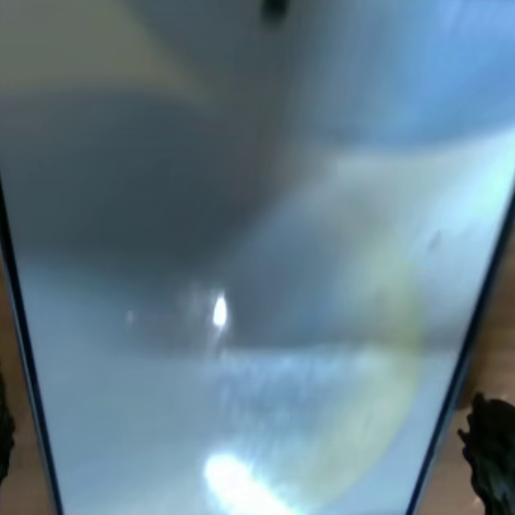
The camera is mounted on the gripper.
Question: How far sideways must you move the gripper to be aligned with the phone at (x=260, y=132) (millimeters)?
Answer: Right: 4mm.

